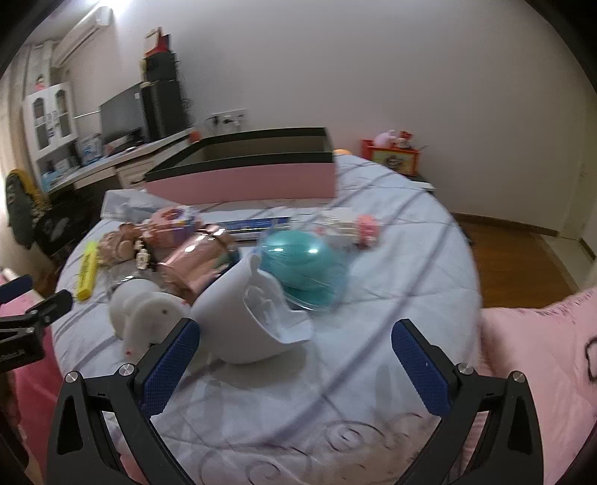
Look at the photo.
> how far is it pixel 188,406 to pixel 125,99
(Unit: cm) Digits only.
185.5
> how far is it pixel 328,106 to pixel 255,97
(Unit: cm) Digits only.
45.2
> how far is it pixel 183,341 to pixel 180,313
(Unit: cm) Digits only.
3.1
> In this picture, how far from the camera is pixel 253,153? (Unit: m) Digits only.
0.459
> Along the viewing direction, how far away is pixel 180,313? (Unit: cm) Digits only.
11.6
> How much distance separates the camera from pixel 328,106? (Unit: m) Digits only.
1.182
